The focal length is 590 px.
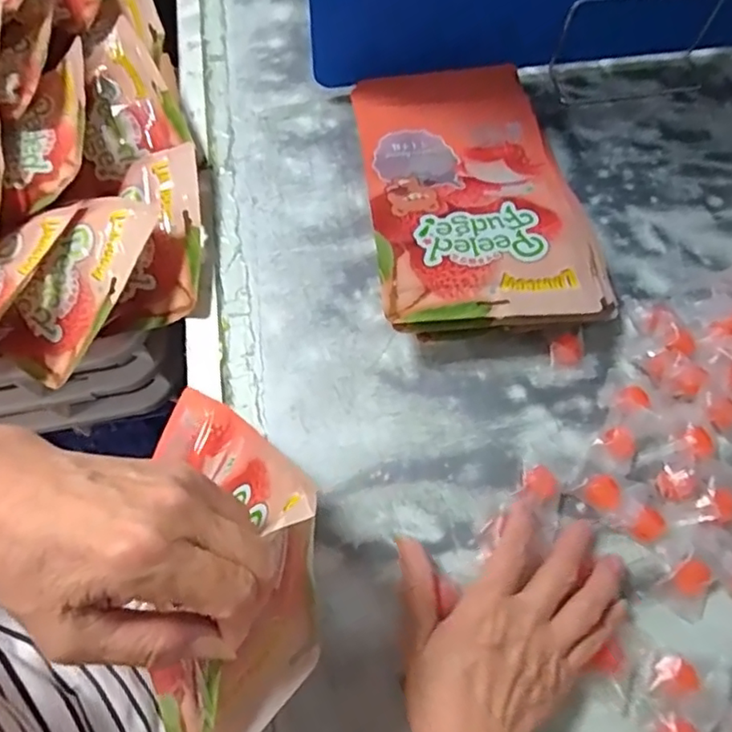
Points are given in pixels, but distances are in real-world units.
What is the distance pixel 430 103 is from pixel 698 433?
1.174 feet

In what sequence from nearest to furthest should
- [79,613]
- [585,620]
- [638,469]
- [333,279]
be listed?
[79,613]
[585,620]
[638,469]
[333,279]

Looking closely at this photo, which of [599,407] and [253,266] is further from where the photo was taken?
[253,266]

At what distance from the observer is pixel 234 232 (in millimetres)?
492

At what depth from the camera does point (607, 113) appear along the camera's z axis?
565 mm

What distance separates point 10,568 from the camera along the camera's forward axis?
0.694ft

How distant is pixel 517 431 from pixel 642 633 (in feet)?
0.48

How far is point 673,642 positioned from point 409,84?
0.49 metres

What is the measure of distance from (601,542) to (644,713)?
10.0 cm

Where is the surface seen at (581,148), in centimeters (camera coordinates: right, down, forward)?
(19.9, -20.1, 54.2)

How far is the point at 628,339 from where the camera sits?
17.95 inches

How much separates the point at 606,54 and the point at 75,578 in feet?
2.07

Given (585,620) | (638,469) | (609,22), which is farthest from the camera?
(609,22)

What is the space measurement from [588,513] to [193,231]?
0.36 m

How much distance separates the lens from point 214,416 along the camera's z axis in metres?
0.40

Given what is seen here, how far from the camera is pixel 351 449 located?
0.41 meters

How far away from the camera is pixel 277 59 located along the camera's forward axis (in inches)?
22.95

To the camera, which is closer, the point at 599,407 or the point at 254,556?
the point at 254,556

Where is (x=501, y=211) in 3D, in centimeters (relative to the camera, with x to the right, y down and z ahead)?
(10.6, -12.1, 45.9)

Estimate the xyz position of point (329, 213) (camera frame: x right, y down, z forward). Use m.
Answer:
(-0.031, -0.131, 0.502)

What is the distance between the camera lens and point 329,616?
368 mm

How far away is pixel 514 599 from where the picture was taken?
33.8cm
